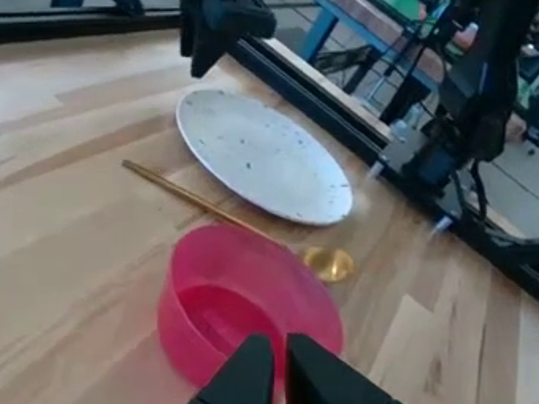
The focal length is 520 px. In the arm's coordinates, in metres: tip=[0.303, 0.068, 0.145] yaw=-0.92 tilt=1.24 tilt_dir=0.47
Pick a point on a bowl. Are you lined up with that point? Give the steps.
Bowl: at (244, 304)
Going straight down, the gripper lands: below the image
Error right in the image ≈ 0.075 m
Error up in the image ≈ 0.193 m
Image right, in the arm's axes = (cos(yaw), sin(yaw)) = (cos(-0.92), sin(-0.92)) = (0.606, -0.796)
Image up, in the arm's axes = (-sin(yaw), cos(yaw)) = (0.796, 0.606)
Move = error right · image right + error up · image up = 0.075 · (0.606, -0.796) + 0.193 · (0.796, 0.606) = (0.199, 0.057) m
Goal = tip + move = (0.303, 0.068) + (0.199, 0.057) = (0.502, 0.125) m
Distance to move = √(0.199² + 0.057²) = 0.207 m
Lined up (within 0.02 m)? 0.207 ≥ 0.02, so no
